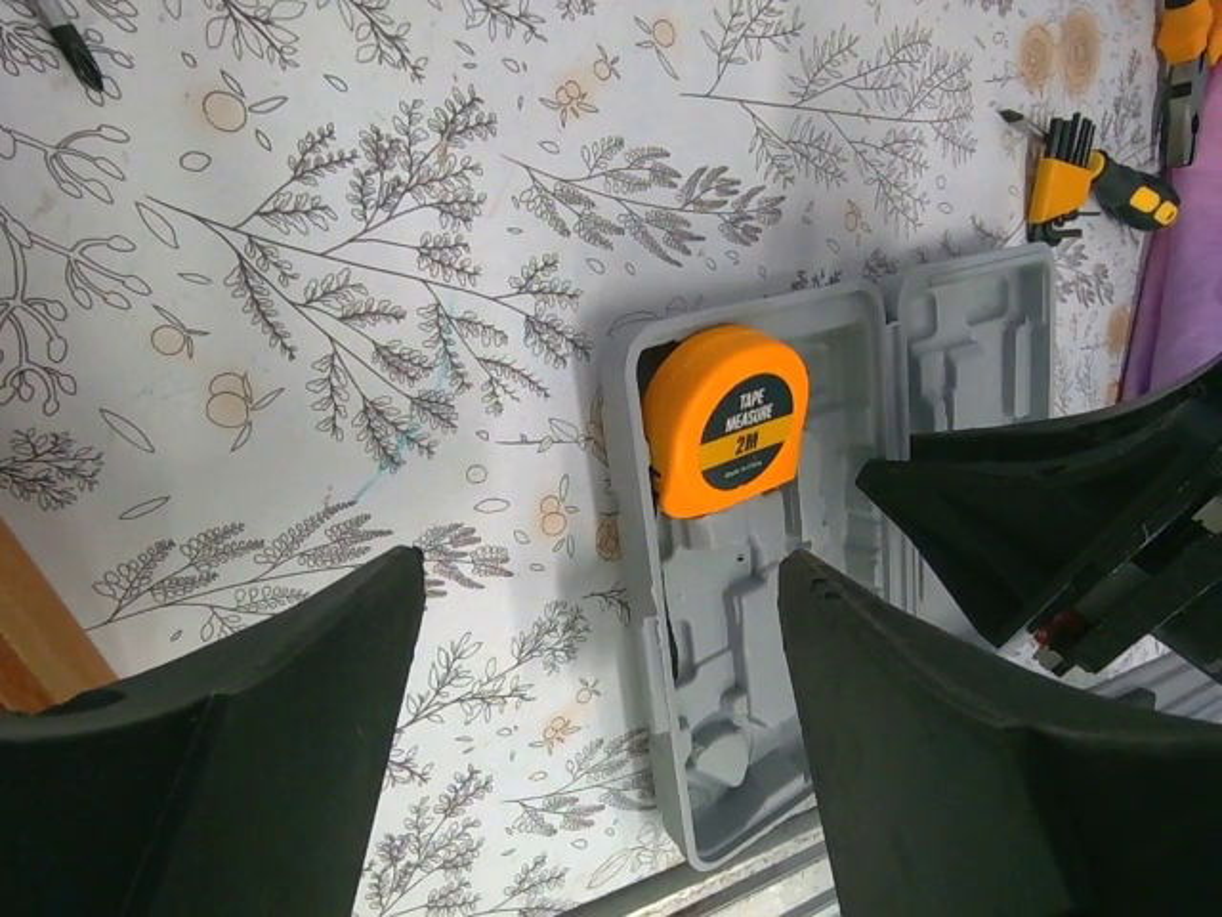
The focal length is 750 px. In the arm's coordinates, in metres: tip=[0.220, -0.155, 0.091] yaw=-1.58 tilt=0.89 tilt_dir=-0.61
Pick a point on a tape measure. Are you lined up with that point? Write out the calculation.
Tape measure: at (728, 396)
Where the gripper would land if lowered straight down: (440, 491)
Gap right in the picture ≈ 0.077 m
Gap up in the picture ≈ 0.027 m
Picture right, in the arm's axes = (cos(yaw), sin(yaw)) = (cos(-1.58), sin(-1.58)) = (-0.009, -1.000)
Picture up, in the arm's axes = (-sin(yaw), cos(yaw)) = (1.000, -0.009)
Move = gap right × picture right + gap up × picture up = 0.077 × (-0.009, -1.000) + 0.027 × (1.000, -0.009) = (0.026, -0.077) m
Goal = tip + move = (0.220, -0.155) + (0.026, -0.077) = (0.246, -0.232) m
Distance to move = √(0.026² + (-0.077)²) = 0.081 m
Lined up (within 0.02 m)? 0.081 ≥ 0.02, so no
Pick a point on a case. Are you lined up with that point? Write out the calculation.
Case: at (944, 348)
Where the gripper would land if lowered straight down: (440, 491)
Gap right in the picture ≈ 0.217 m
Gap up in the picture ≈ 0.039 m
Picture right, in the arm's axes = (cos(yaw), sin(yaw)) = (cos(-1.58), sin(-1.58)) = (-0.009, -1.000)
Picture up, in the arm's axes = (-sin(yaw), cos(yaw)) = (1.000, -0.009)
Move = gap right × picture right + gap up × picture up = 0.217 × (-0.009, -1.000) + 0.039 × (1.000, -0.009) = (0.037, -0.217) m
Goal = tip + move = (0.220, -0.155) + (0.037, -0.217) = (0.257, -0.372) m
Distance to move = √(0.037² + (-0.217)²) = 0.220 m
Lined up (within 0.02 m)? 0.220 ≥ 0.02, so no
